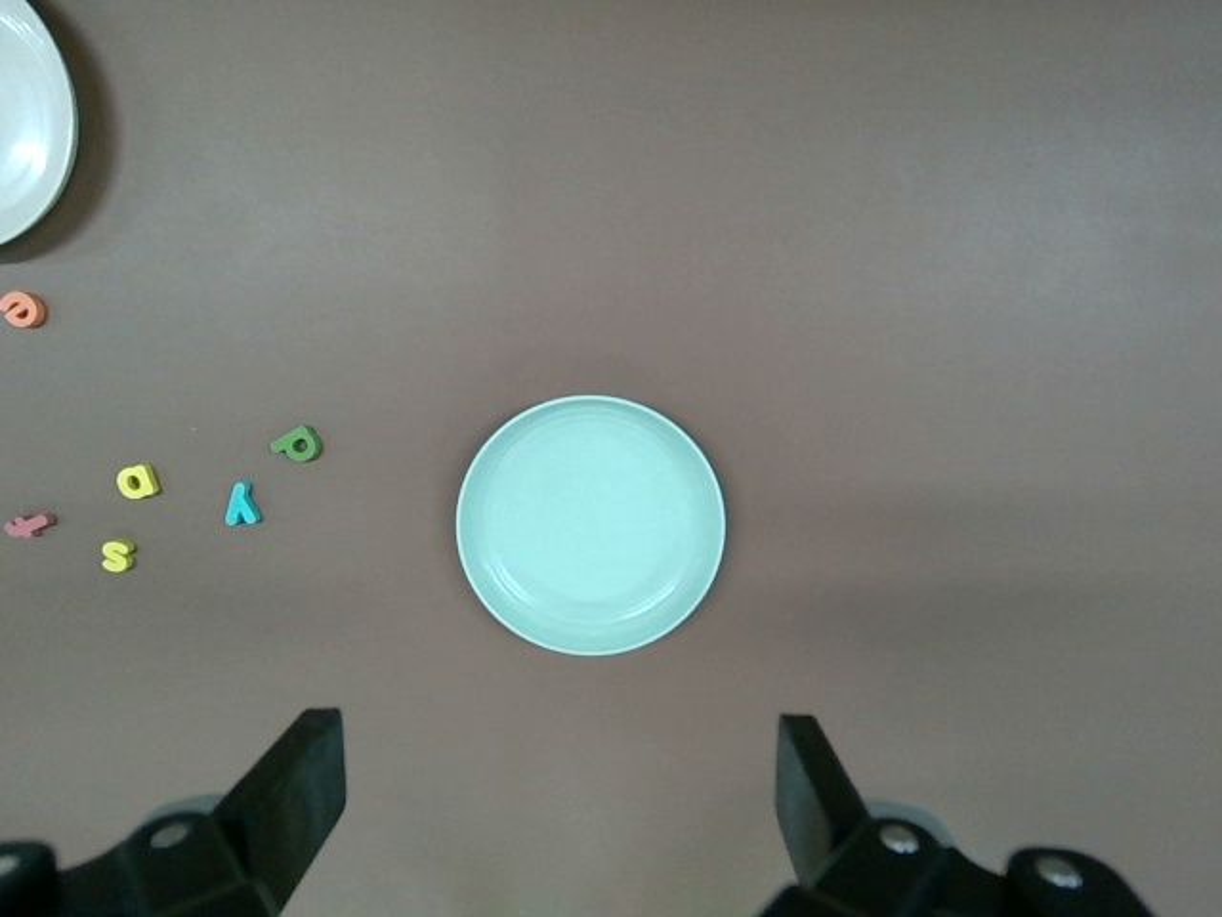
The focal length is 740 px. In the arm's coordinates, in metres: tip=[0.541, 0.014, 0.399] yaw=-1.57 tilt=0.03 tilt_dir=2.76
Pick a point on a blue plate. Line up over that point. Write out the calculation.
Blue plate: at (592, 511)
Spot straight below the gripper: (603, 462)
Offset right in the image ≈ -0.008 m
Offset up in the image ≈ -0.037 m
Image right, in the arm's axes = (cos(yaw), sin(yaw)) = (cos(-1.57), sin(-1.57)) = (0.001, -1.000)
Image up, in the arm's axes = (-sin(yaw), cos(yaw)) = (1.000, 0.001)
Move = offset right × image right + offset up × image up = -0.008 × (0.001, -1.000) + (-0.037) × (1.000, 0.001) = (-0.037, 0.008) m
New position = tip + move = (0.541, 0.014) + (-0.037, 0.008) = (0.504, 0.022) m
Distance to move = √((-0.037)² + 0.008²) = 0.038 m
Lined up to begin with (within 0.02 m)? 0.038 ≥ 0.02, so no
